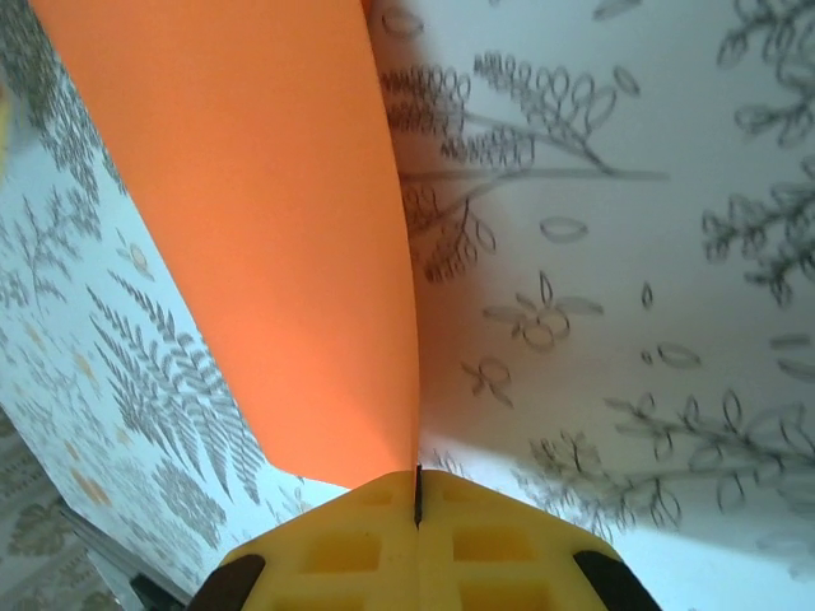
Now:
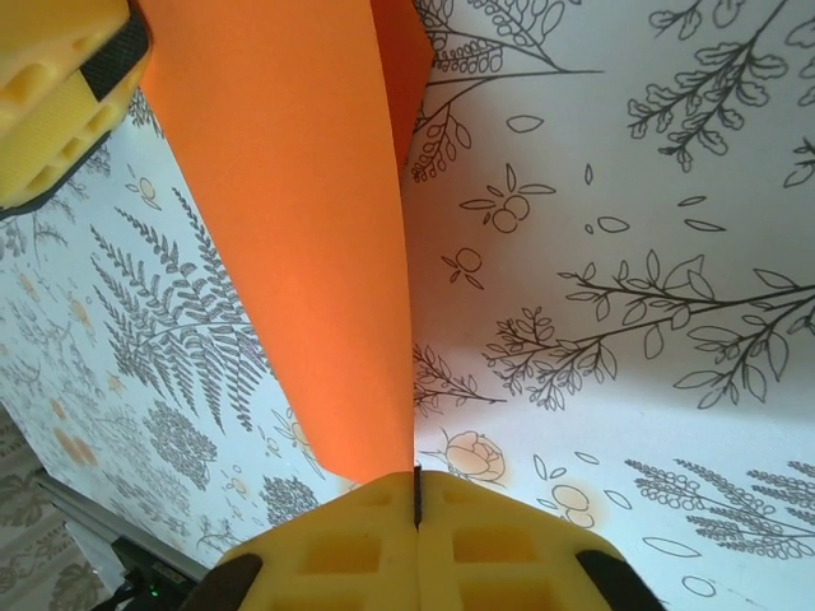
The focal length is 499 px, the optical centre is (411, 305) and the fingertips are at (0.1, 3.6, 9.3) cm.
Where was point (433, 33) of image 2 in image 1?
[446, 116]
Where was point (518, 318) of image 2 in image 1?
[555, 441]
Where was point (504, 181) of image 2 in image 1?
[538, 292]
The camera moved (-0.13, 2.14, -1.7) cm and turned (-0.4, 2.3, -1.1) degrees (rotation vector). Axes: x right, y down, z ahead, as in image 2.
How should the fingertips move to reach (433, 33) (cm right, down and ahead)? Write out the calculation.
In image 1: (446, 116)
Lens distortion: small
Corrected for the turn = (446, 116) rotated by (0.4, -2.3, 1.1) degrees = (430, 113)
Parallax in y = 113 - 33 = 80 px
Pixels from centre = 113 - 305 = -192 px
Depth = (focal length * move down - pixels from centre * move ahead) / parallax = (499 * 2.14 - (-192) * (-1.7)) / 80 = (1067.86 - 326.4) / 80 = 741.46 / 80 = 9.3 cm
Right of the camera = (x - centre x) * depth / focal length = (433 - 411) * 9.3 / 499 = 0.4 cm
Down from the camera = (y - centre y) * depth / focal length = (33 - 305) * 9.3 / 499 = -5.1 cm
Offset = (right, down, depth) - fingertips = (0.4, -5.1, 9.3) - (0.1, 3.6, 9.3) = (0.3, -8.7, 0.0) cm
Between the fingers? no
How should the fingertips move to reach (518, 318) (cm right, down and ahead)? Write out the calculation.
In image 1: (555, 441)
Lens distortion: small
Corrected for the turn = (555, 441) rotated by (0.4, -2.3, 1.1) degrees = (531, 438)
Parallax in y = 438 - 318 = 120 px
Pixels from centre = 438 - 305 = 133 px
Depth = (focal length * move down - pixels from centre * move ahead) / parallax = (499 * 2.14 - 133 * (-1.7)) / 120 = (1067.86 - (-226.1)) / 120 = 1293.96 / 120 = 10.8 cm
Right of the camera = (x - centre x) * depth / focal length = (518 - 411) * 10.8 / 499 = 2.3 cm
Down from the camera = (y - centre y) * depth / focal length = (318 - 305) * 10.8 / 499 = 0.3 cm
Offset = (right, down, depth) - fingertips = (2.3, 0.3, 10.8) - (0.1, 3.6, 9.3) = (2.2, -3.3, 1.5) cm
Between the fingers? no
